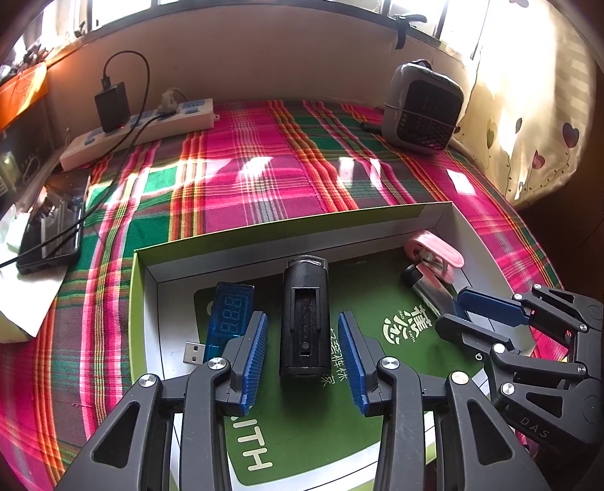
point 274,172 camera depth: 9 inches
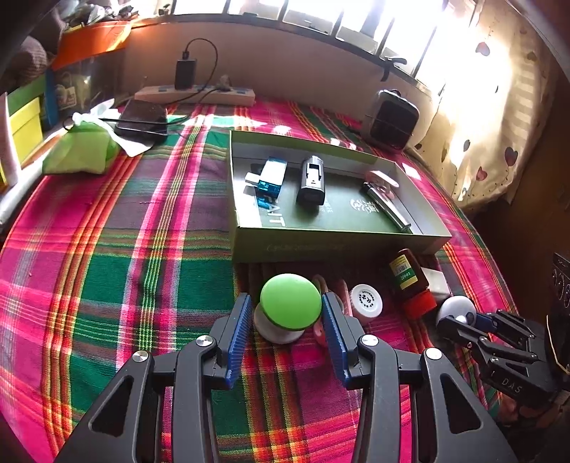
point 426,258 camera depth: 9 inches
